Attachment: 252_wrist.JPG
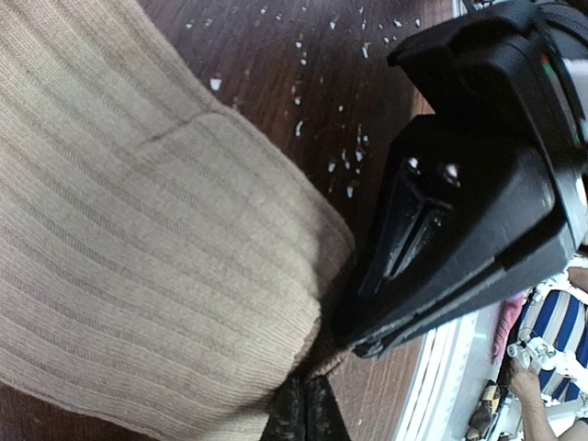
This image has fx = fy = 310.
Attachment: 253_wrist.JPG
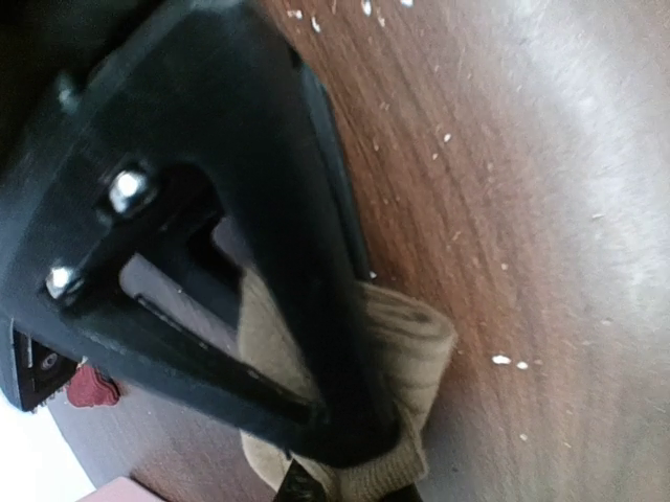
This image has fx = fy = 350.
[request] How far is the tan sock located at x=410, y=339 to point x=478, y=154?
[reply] 5.7cm
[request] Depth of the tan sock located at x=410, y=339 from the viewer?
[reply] 6.4cm
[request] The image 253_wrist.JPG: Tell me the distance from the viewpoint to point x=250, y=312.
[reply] 6.3cm
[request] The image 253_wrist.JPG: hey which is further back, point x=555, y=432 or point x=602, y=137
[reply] point x=555, y=432
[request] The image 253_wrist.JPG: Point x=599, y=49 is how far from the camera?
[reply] 6.8cm
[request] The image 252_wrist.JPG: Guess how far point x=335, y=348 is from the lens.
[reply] 10.1cm
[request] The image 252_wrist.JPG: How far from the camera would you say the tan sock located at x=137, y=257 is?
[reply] 6.0cm
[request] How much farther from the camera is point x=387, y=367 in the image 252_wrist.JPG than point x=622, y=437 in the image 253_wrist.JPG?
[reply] 6.1cm
